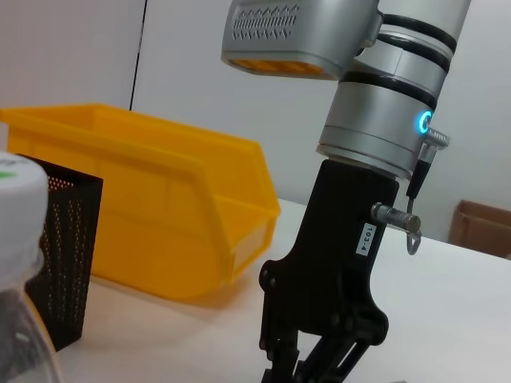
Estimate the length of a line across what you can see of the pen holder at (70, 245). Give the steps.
True span ≈ 11.5 cm
Edges: (62, 348), (65, 168)
Apparent span = √((65 − 62)² + (348 − 168)²) = 180 px
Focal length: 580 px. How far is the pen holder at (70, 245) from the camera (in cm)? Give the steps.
Depth = focal length × true span ÷ apparent span = 580 × 11.5 ÷ 180 = 37.1 cm
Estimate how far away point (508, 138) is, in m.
2.470
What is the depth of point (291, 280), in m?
0.314
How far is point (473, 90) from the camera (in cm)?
246.2
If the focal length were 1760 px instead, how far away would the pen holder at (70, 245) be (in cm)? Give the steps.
Depth = focal length × true span ÷ apparent span = 1760 × 11.5 ÷ 180 = 112.4 cm
